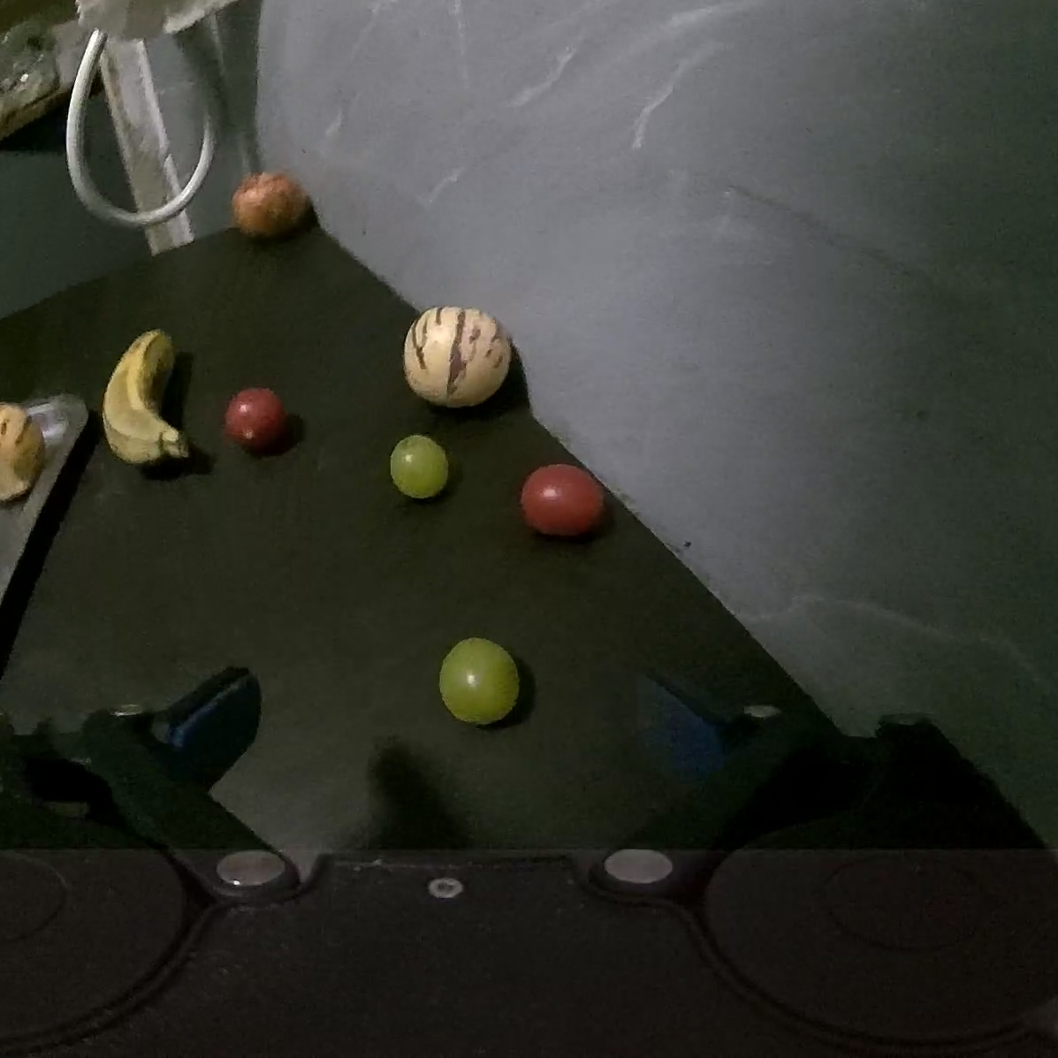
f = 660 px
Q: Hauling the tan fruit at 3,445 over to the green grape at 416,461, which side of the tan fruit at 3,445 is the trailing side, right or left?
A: left
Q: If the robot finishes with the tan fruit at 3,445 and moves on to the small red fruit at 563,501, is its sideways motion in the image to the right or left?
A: right
